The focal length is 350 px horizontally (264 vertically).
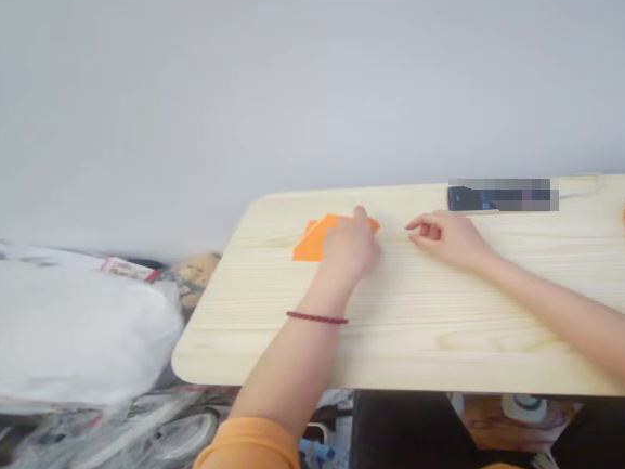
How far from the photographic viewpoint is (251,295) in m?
0.468

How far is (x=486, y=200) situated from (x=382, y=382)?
33.8 centimetres

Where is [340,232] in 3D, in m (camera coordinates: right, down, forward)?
(0.033, -0.003, 0.405)

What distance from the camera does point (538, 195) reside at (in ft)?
1.347

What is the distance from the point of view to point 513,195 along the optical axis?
16.78 inches

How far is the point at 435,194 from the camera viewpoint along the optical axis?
50.3 cm

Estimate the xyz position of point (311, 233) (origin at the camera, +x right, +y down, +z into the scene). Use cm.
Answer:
(0.1, 0.0, 52.3)

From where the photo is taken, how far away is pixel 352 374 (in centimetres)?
32.4

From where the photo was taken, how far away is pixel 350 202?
0.551m

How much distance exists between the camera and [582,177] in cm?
43.7

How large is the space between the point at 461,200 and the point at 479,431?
77.5 cm

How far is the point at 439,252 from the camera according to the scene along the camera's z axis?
0.392 m

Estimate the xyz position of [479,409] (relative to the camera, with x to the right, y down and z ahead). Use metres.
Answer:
(0.427, 0.617, 0.766)

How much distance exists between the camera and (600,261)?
1.073ft
